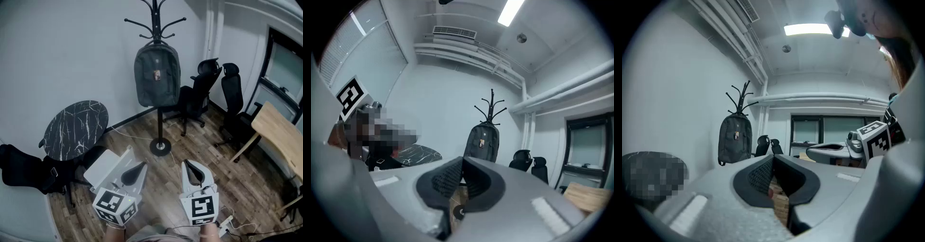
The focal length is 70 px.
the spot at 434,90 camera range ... 1.50 m.
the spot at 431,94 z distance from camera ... 1.47 m.
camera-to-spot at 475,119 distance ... 1.54 m.
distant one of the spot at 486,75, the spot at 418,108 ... The spot at 486,75.
